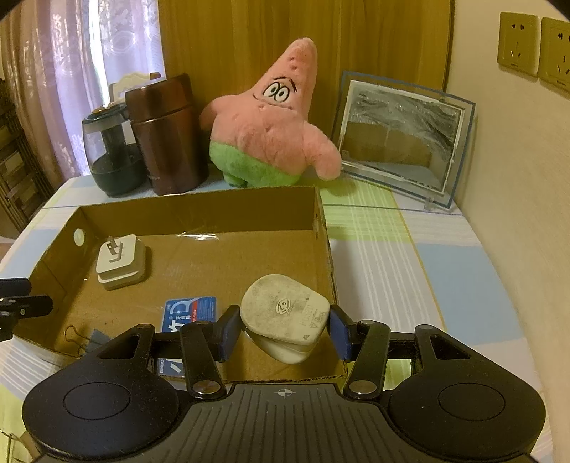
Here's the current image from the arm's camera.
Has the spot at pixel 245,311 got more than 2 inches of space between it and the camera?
Yes.

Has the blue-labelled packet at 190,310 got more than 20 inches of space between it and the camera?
No.

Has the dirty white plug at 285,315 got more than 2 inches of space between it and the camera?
Yes.

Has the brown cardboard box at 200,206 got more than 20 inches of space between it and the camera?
No.

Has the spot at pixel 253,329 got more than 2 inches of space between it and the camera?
Yes.

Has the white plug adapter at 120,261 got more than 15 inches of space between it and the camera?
No.

